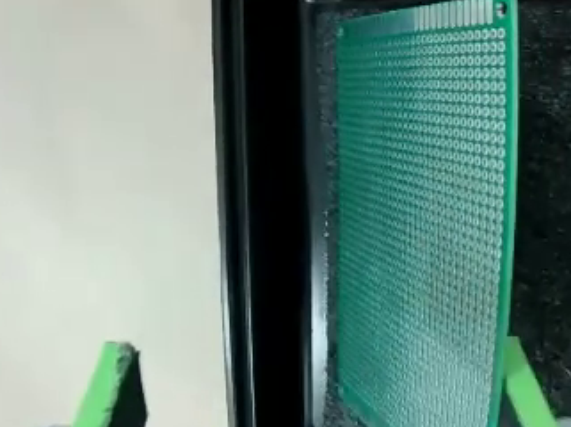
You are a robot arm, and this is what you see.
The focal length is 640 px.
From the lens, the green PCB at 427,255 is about 16 cm away.
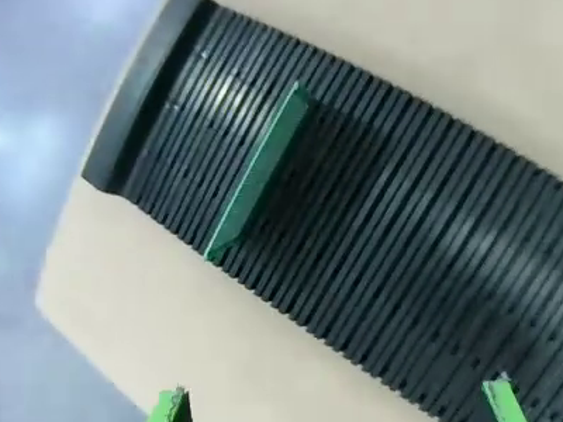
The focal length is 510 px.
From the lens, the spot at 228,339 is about 39 cm away.
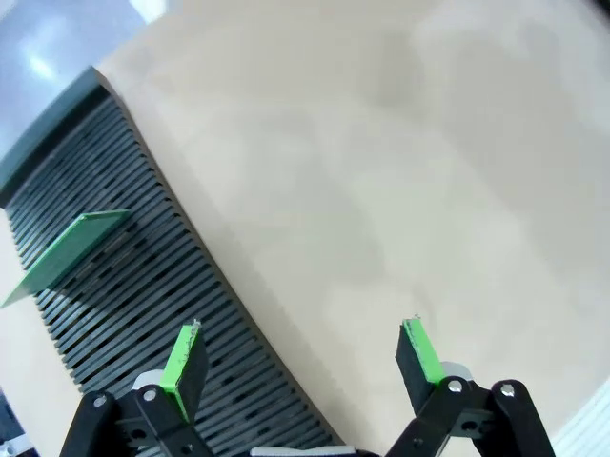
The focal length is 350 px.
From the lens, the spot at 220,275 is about 27 cm away.
